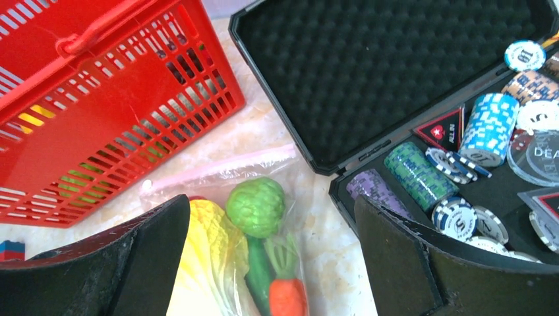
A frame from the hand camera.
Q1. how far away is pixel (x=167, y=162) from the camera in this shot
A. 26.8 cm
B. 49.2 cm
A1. B

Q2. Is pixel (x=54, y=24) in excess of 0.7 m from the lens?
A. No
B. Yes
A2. A

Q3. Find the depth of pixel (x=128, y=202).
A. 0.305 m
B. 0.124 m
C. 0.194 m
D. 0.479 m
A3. D

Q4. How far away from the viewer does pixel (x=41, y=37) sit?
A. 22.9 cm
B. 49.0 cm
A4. B

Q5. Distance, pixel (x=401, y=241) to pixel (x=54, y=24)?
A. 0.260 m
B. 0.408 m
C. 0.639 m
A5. C

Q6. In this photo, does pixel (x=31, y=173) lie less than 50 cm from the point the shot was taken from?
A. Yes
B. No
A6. A

